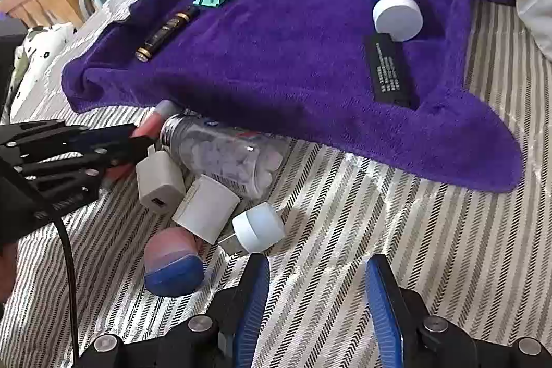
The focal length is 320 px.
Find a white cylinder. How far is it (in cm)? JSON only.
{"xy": [207, 215], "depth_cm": 16.5}
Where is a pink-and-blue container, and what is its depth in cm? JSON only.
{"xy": [171, 262], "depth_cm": 15.9}
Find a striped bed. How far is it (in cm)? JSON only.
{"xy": [546, 270], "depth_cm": 14.1}
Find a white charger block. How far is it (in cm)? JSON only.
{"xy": [158, 181], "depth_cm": 17.7}
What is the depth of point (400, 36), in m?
0.218
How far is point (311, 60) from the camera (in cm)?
22.8
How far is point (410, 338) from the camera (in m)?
0.073
